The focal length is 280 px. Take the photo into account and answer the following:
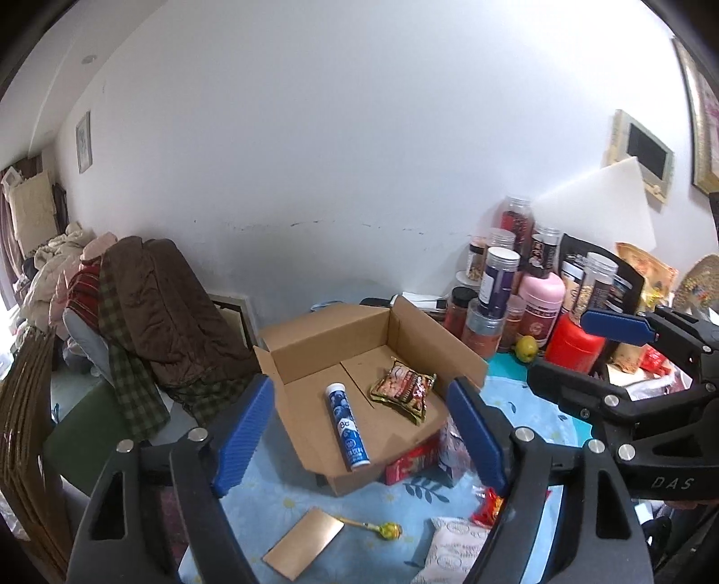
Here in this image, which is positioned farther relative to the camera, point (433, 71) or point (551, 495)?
point (433, 71)

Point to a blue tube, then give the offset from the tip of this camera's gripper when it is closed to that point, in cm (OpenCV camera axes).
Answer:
[347, 426], offset (-1.5, 13.9, 23.6)

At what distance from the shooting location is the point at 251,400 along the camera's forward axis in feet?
0.30

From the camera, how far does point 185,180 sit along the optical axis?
756 mm

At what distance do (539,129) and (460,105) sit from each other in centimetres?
17.9

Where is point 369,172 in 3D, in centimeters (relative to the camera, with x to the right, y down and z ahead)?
(2.6, -30.4, 58.9)

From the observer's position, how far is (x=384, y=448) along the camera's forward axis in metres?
0.36

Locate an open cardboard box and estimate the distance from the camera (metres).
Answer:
[342,328], 0.473 metres

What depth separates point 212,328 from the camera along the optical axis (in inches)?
32.43

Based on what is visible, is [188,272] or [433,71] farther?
[188,272]

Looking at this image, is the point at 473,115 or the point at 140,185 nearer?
the point at 473,115

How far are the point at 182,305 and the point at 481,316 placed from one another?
0.80 m

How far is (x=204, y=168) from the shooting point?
0.71 m

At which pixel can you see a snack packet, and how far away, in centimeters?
[403,387], 41.5 centimeters

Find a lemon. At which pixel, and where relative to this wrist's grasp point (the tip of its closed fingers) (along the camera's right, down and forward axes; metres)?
[527, 347], offset (0.342, 0.054, 0.349)

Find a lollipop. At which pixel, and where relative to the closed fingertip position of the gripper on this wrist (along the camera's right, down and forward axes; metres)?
(387, 530), offset (0.034, 0.231, 0.111)

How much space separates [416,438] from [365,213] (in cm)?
50.7

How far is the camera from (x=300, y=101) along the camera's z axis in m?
0.54

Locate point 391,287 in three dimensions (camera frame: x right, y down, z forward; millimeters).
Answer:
(88, -43, 729)

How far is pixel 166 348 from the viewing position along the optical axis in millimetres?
618

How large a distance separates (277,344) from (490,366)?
409 millimetres

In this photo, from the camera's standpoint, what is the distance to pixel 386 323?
1.718ft

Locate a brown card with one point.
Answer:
[304, 541]
